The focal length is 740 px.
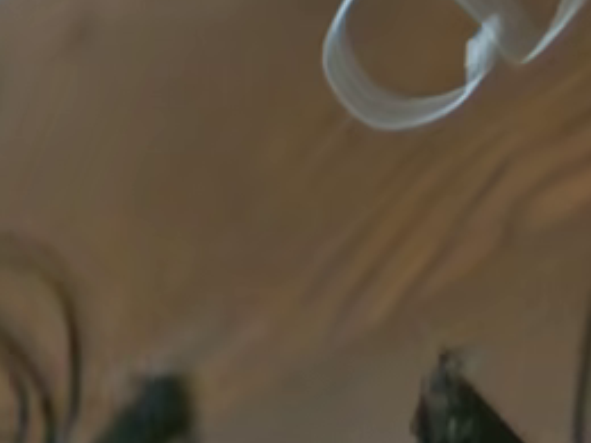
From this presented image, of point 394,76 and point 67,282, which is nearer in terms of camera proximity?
point 394,76

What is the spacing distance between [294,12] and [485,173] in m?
0.161

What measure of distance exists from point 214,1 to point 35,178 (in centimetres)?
17.2

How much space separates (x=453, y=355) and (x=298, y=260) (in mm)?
105

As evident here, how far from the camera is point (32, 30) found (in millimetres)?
522

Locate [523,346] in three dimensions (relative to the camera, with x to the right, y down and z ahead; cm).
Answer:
(12.4, 6.8, 40.7)

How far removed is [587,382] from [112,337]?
28.0 cm

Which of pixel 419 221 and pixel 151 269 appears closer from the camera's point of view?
pixel 419 221

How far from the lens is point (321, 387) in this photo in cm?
43.1

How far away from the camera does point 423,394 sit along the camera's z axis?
1.366 feet

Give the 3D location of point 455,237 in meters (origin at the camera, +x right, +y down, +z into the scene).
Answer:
(0.092, 0.009, 0.425)

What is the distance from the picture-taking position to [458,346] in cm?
41.5

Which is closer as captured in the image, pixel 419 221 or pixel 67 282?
pixel 419 221

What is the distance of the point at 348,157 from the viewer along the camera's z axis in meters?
0.448

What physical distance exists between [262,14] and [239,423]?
257 millimetres

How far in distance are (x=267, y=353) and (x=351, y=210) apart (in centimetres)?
9.8

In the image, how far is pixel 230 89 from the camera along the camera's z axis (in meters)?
0.475

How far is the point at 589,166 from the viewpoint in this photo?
0.412m

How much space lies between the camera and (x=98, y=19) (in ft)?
1.670

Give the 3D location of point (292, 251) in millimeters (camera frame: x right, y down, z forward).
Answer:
(-2, 17, 448)

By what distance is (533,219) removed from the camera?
1.364 feet
